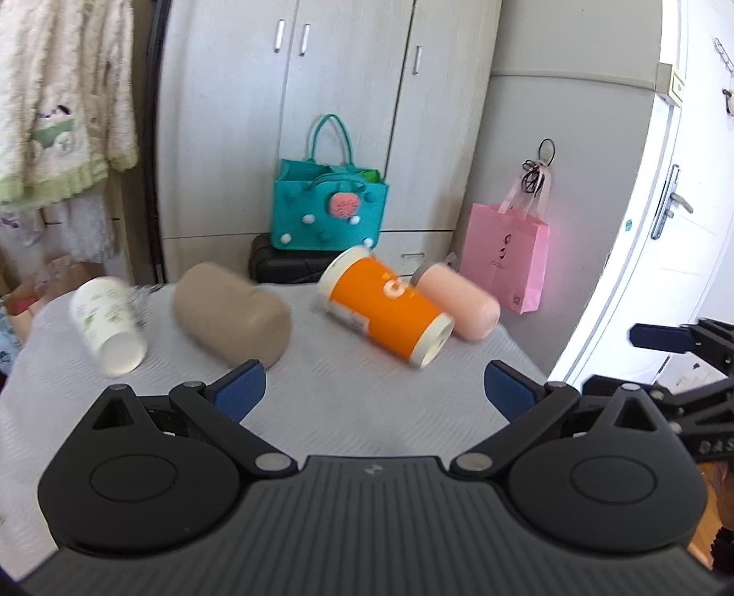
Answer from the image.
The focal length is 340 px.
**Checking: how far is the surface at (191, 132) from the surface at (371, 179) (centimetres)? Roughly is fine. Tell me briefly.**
Estimated: 53 centimetres.

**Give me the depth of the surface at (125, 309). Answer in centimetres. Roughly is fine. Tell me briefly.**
That's 26 centimetres.

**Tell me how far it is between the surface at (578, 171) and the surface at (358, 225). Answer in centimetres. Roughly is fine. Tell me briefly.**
Just about 62 centimetres.

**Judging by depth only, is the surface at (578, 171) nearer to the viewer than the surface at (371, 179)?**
yes

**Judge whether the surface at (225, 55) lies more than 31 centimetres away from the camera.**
yes

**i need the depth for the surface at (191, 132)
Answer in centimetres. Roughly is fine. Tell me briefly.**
Maybe 77 centimetres.

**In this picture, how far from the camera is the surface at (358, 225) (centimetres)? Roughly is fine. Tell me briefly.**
89 centimetres or so.

